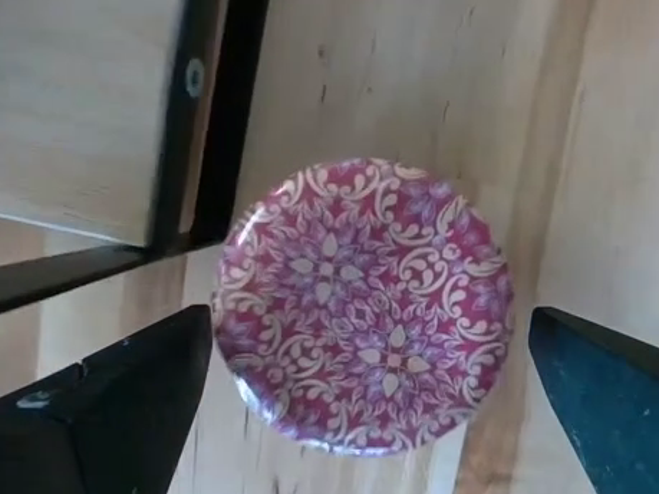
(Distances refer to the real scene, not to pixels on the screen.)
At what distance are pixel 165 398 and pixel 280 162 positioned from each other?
0.233ft

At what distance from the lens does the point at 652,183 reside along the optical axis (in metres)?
0.12

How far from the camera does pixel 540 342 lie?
0.335 feet

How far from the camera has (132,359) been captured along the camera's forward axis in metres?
0.08

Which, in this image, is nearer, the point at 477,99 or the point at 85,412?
the point at 85,412

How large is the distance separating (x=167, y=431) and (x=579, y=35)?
5.37 inches

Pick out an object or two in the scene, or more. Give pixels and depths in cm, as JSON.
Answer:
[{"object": "pink holder", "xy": [362, 305], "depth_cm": 9.5}]

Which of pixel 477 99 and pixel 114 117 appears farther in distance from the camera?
pixel 477 99

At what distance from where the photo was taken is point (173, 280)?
0.441 feet

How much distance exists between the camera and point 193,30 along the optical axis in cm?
8.8

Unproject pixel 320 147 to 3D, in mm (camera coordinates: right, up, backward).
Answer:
(-2, 28, -129)

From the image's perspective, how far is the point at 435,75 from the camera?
4.95 inches

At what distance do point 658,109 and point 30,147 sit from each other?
148mm

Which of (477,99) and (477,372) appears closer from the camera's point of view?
(477,372)

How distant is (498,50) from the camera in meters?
0.12

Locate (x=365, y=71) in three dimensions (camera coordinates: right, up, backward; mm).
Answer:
(10, 48, -127)

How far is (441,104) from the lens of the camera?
0.414 ft

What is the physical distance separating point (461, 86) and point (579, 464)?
0.361 ft
